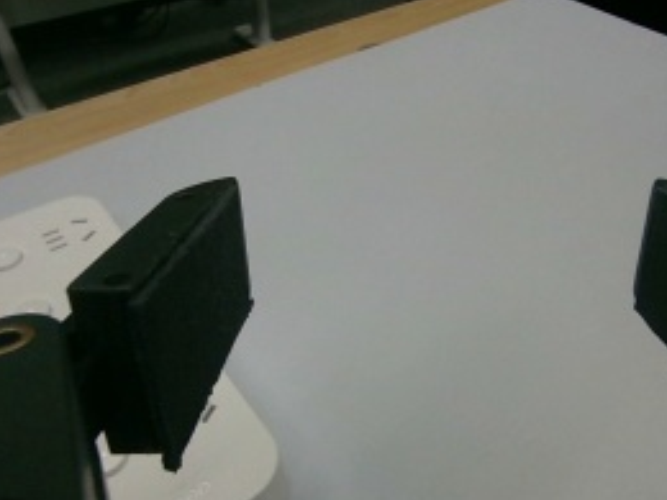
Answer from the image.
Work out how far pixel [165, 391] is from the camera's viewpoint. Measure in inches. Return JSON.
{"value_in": 3.2}
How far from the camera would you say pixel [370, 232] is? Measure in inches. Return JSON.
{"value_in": 13.4}
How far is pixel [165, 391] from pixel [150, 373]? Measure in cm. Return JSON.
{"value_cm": 0.5}
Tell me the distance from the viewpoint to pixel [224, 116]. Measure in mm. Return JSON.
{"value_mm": 438}
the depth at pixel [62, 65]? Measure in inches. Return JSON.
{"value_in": 78.7}
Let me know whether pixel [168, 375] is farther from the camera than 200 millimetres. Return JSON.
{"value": false}
